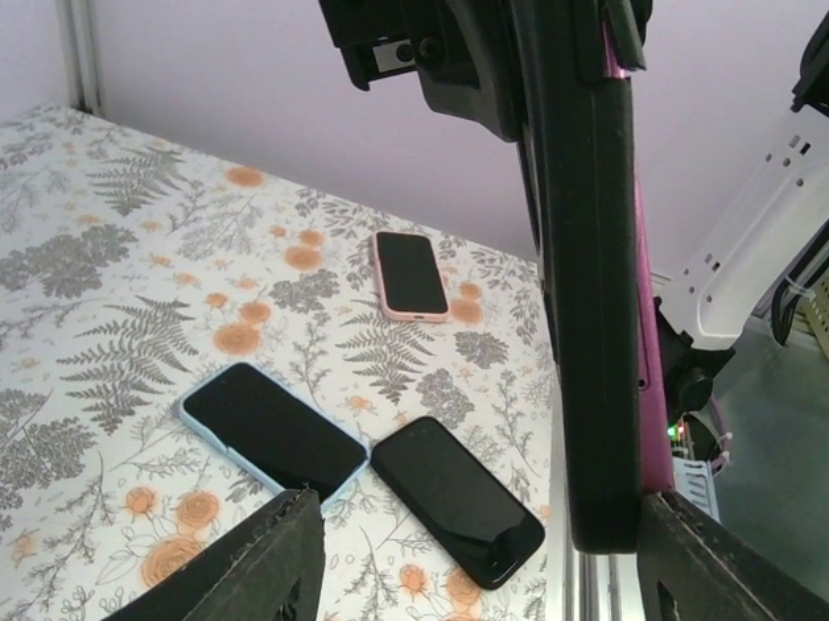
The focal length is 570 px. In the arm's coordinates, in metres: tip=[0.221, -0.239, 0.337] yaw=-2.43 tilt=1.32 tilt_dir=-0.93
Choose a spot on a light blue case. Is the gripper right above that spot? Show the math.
Light blue case: at (194, 425)
Where the gripper would land: below the picture
Gap right in the picture ≈ -0.144 m
Gap up in the picture ≈ 0.237 m
Picture right, in the arm's axes = (cos(yaw), sin(yaw)) = (cos(-2.43), sin(-2.43)) = (-0.757, -0.653)
Picture up, in the arm's axes = (-sin(yaw), cos(yaw)) = (0.653, -0.757)
Move = gap right · picture right + gap up · picture up = -0.144 · (-0.757, -0.653) + 0.237 · (0.653, -0.757) = (0.264, -0.085) m
New position = tip + move = (0.221, -0.239) + (0.264, -0.085) = (0.485, -0.324) m
Length of the move = √(0.264² + (-0.085)²) = 0.277 m
Lined up (within 0.02 m)? 0.277 ≥ 0.02, so no
